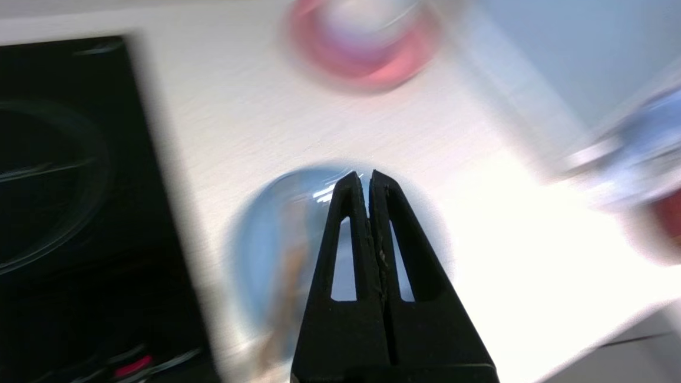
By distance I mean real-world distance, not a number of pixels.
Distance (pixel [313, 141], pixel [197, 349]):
0.25 m.
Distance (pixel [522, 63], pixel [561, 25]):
0.06 m.
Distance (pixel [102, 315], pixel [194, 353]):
0.08 m.
